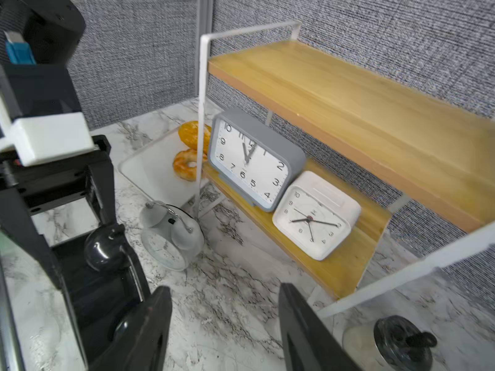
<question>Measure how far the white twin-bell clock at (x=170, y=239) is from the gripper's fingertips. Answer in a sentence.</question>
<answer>From the end effector fingertips to the white twin-bell clock at (x=170, y=239) it is 26.0 cm.</answer>
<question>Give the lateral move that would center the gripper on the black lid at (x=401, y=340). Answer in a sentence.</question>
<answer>Seen from the wrist camera, the black lid at (x=401, y=340) is offset from the fingertips by 24.4 cm right.</answer>
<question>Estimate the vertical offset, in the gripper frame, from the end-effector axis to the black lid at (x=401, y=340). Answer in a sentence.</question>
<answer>In the gripper's frame, the black lid at (x=401, y=340) sits relative to its pointing line, up or down, at 22.8 cm down.</answer>
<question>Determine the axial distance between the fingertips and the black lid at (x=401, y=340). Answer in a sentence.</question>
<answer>The approach depth from the fingertips to the black lid at (x=401, y=340) is about 10.5 cm.</answer>
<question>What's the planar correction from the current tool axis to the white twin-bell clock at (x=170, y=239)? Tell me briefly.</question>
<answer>Shift 9.1 cm left and 14.3 cm down.</answer>
